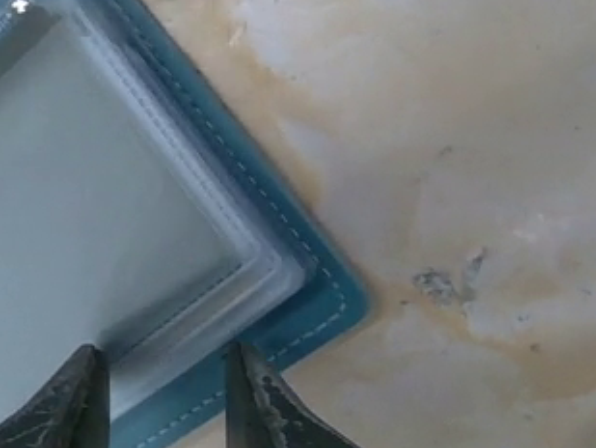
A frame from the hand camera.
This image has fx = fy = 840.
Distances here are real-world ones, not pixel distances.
Measured point to point, pixel 566,112 and pixel 132,348 are 8.1 centimetres apart.
Measured point to point, pixel 24,89 and pixel 325,248 are 5.9 centimetres apart.
Measured point to point, pixel 31,126 and pixel 436,219 are 7.1 centimetres apart.
As far as I can tell, pixel 311,39 is 14.2 centimetres from the camera.
Along the camera's viewing axis, pixel 436,219 is 14.8 centimetres out.
